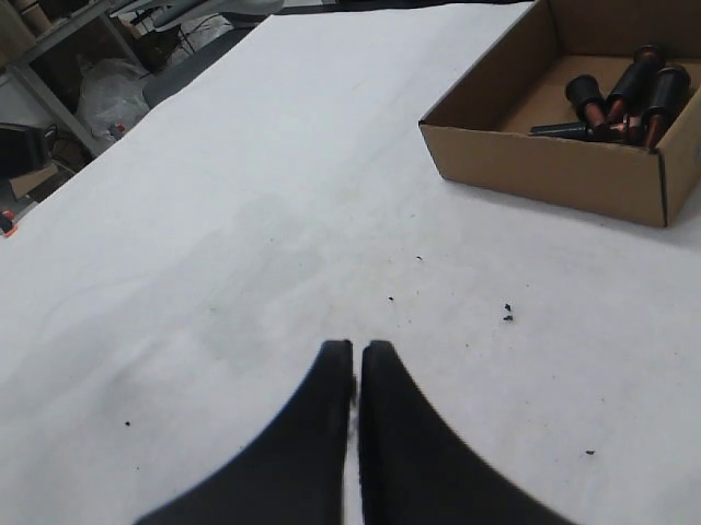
estimated 3D distance, the box at <547, 165> to the surface at <555, 156> (cm) ... 1
the box at <547, 165> depth from viewpoint (cm) ... 31
range offset the surface at <278, 23> behind the surface at <490, 399> (cm) ... 54
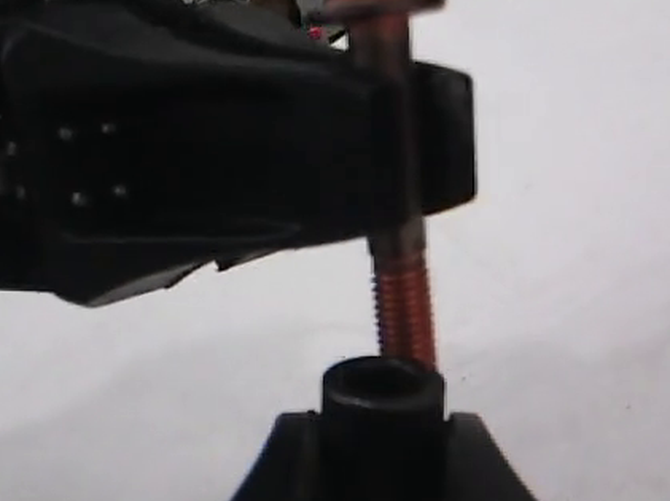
estimated 3D distance, the black sleeve at <374, 469> to the surface at <562, 207> (cm) ... 29
the black sleeve at <374, 469> depth from viewpoint (cm) ... 10
range offset the surface at <562, 207> behind the copper-coloured bolt at <403, 312> (cm) ... 25
